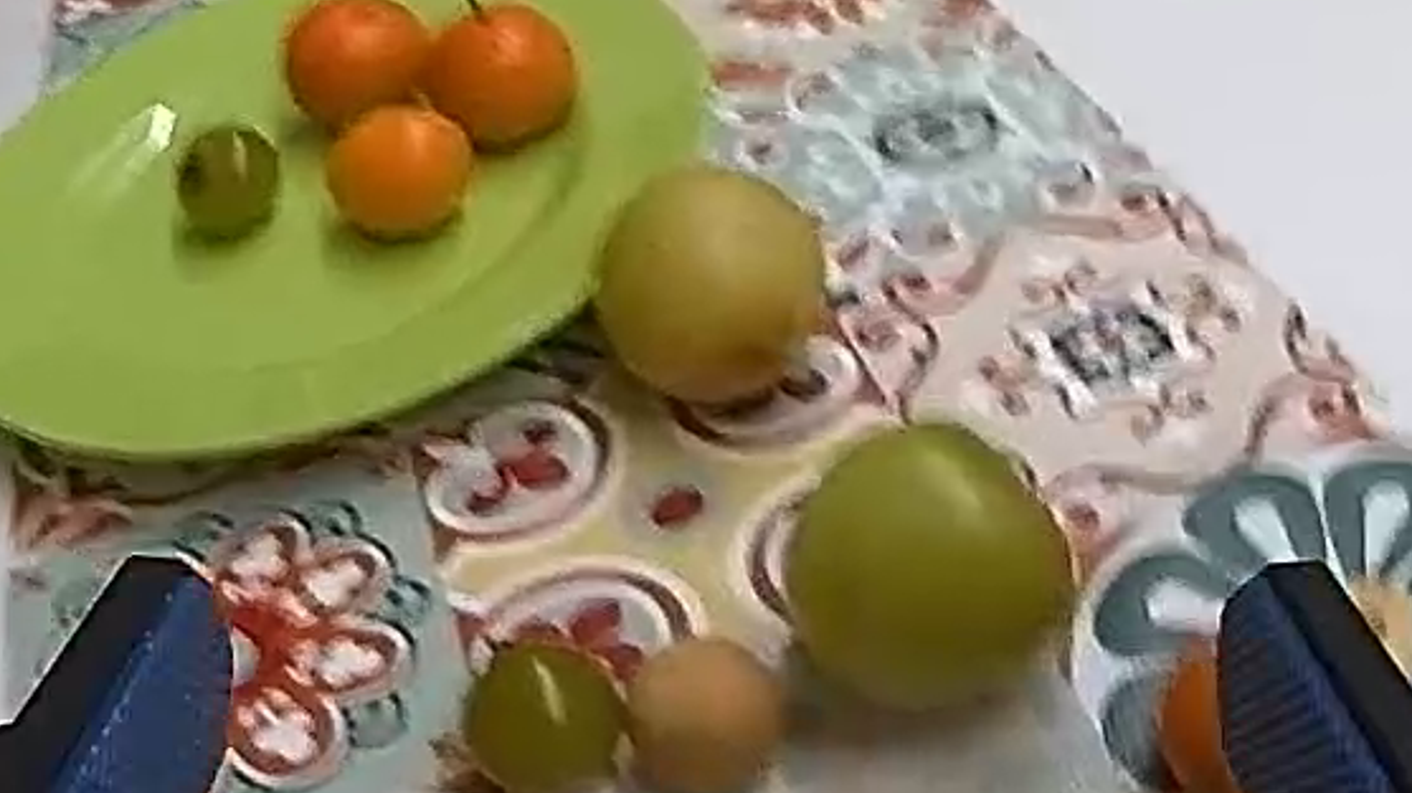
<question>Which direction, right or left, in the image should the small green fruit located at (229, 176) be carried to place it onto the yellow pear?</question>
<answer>right</answer>
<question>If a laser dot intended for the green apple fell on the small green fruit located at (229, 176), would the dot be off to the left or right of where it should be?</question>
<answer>left</answer>
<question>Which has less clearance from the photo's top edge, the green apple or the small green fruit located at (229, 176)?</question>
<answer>the small green fruit</answer>
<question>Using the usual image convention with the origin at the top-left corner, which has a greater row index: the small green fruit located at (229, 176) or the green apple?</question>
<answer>the green apple</answer>
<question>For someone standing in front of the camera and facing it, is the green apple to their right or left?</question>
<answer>left</answer>
